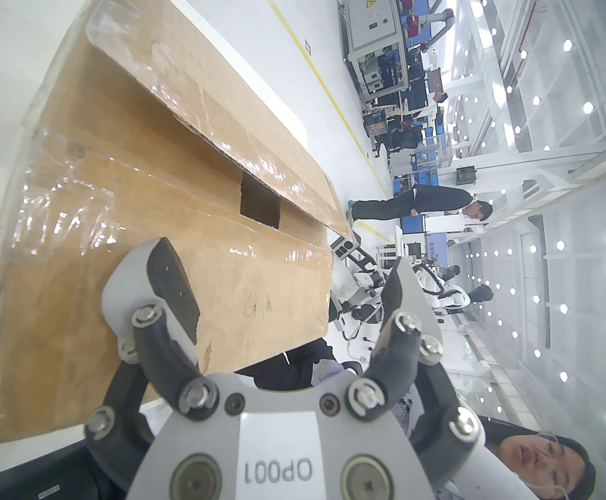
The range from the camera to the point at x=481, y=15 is 4.787 metres.
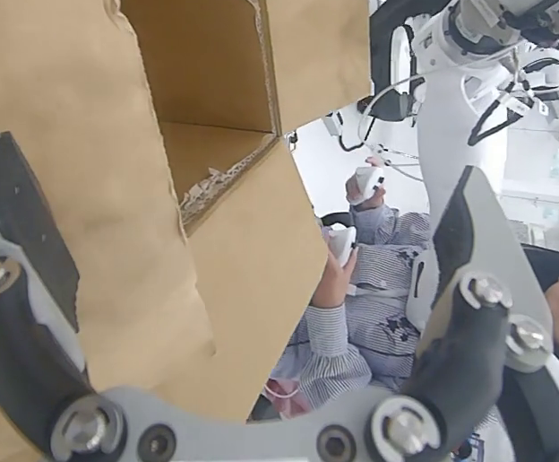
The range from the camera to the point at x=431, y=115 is 0.487 metres.
